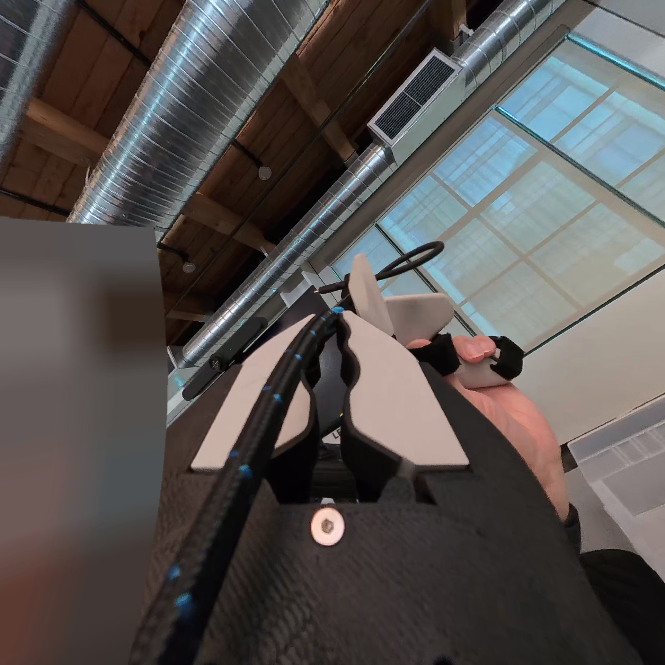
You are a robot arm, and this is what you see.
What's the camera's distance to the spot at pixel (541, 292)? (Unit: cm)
About 248 cm.
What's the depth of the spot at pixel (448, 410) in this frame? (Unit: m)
It's roughly 0.08 m from the lens.
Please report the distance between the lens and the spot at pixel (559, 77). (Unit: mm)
That's 2543 mm.
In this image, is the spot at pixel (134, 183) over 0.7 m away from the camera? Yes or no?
Yes.
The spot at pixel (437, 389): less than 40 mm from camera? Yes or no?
No.
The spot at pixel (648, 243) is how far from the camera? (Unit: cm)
Roughly 219 cm.
